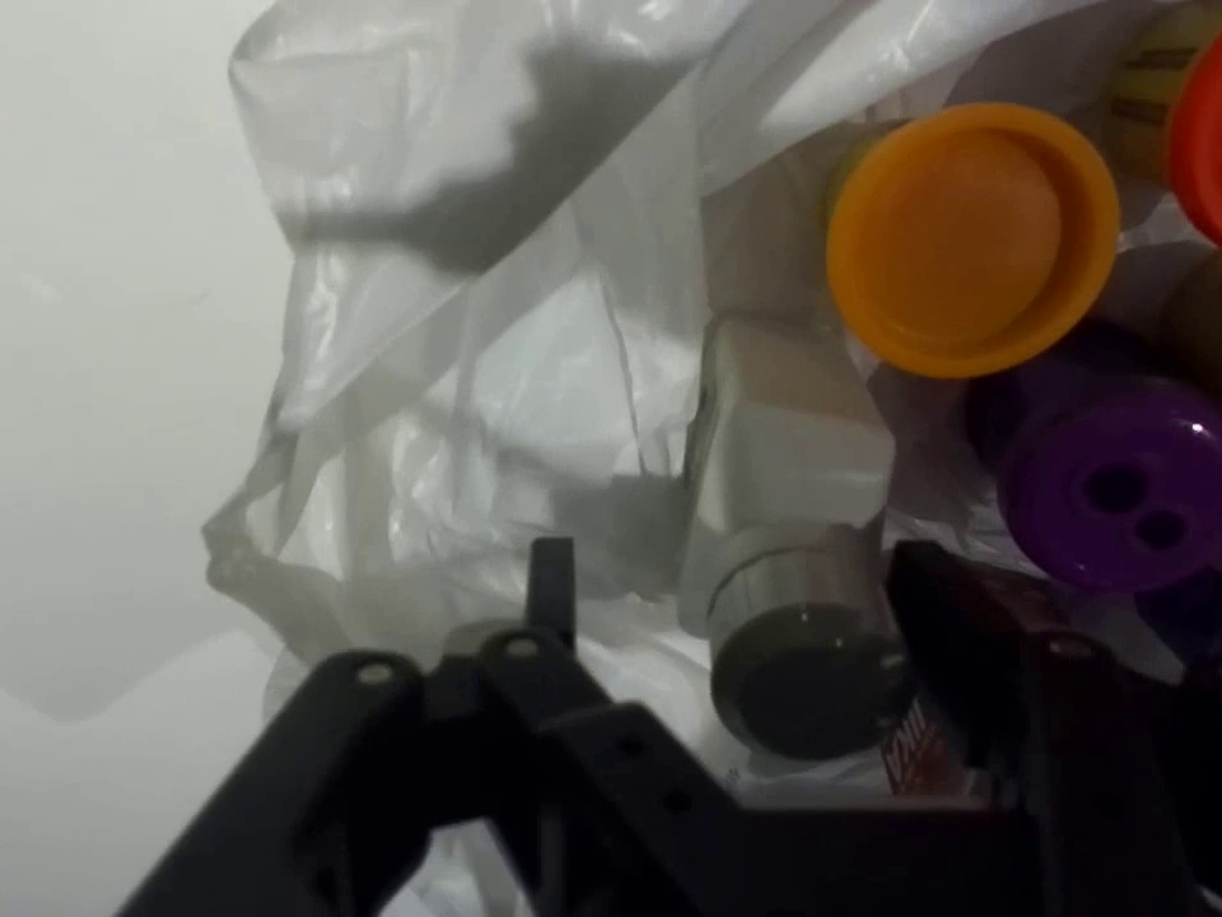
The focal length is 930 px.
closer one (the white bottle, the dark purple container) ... The white bottle.
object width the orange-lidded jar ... 5.0 cm.
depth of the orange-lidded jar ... 17.4 cm.
